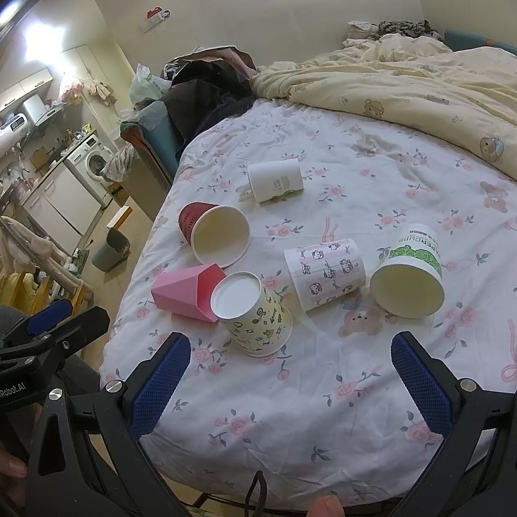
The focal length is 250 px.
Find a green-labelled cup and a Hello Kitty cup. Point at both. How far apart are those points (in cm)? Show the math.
Green-labelled cup: at (412, 280), depth: about 19.6 cm
Hello Kitty cup: at (326, 273), depth: about 23.0 cm
Offset in the image plane: about 7.3 cm
Depth offset = 23.0 - 19.6 = 3.4 cm
Distance = sqrt(offset in the image plane^2 + depth offset^2) = sqrt(7.3^2 + 3.4^2) = 8.1 cm
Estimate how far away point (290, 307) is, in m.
0.278
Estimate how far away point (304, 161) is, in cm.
45.5
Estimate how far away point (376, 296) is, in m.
0.231
